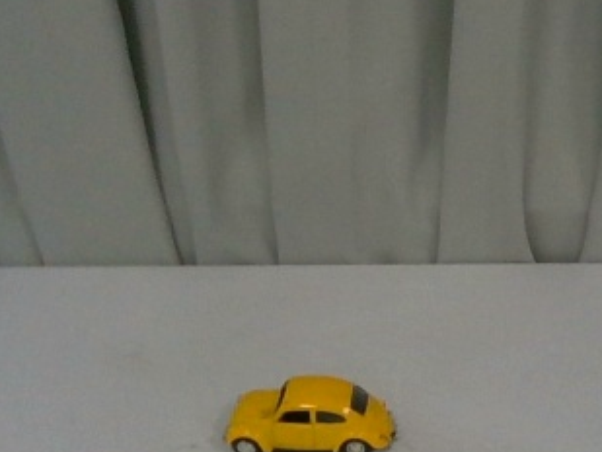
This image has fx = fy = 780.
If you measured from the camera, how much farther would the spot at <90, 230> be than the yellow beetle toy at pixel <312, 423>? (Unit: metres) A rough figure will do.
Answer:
0.24 m
